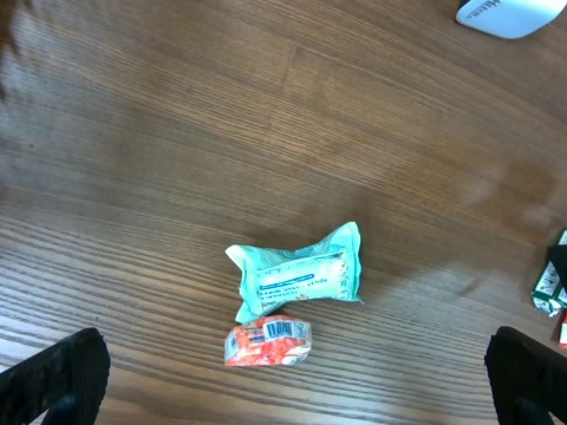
Let me know whether pixel [398, 254] is farther from the camera than 18 centimetres.
Answer: yes
Pixel [321, 240] or pixel [463, 363]: which one is nearer the camera?
Answer: pixel [321, 240]
Find the depth of pixel [429, 108]. Use cm. A rough figure will do. Number only.
Answer: 39
What distance is there between pixel [398, 254] and pixel [65, 104] in cm? A rough figure will do. Number only.
Answer: 34
what is distance of pixel [334, 398] to the camera
Use cm. A rough figure will do. Number only.
Answer: 40
Estimate the depth separation of pixel [451, 133] relative to pixel [65, 104]. Use cm. A rough figure will do. Number only.
Answer: 9
